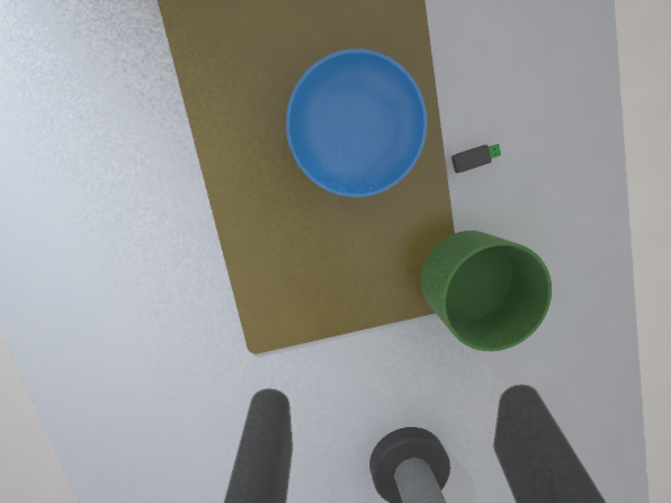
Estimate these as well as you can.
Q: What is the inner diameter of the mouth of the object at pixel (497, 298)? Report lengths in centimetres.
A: 9.9
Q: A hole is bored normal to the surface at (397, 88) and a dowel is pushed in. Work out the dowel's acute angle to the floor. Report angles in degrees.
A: 43
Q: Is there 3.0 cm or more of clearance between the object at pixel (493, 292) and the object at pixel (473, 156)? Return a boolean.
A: true
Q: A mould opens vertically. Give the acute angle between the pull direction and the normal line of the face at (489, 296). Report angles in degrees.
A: 0
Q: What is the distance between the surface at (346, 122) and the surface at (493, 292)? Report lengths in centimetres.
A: 23.6
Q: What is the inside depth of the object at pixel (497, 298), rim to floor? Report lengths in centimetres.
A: 6.4
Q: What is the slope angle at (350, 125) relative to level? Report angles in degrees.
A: 0
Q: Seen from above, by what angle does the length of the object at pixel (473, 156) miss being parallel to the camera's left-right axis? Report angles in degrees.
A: 17
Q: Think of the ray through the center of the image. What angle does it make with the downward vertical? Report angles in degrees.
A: 15
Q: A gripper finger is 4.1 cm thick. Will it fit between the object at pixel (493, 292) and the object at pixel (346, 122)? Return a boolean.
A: true
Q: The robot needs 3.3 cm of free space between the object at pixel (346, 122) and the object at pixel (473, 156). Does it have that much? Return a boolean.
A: true
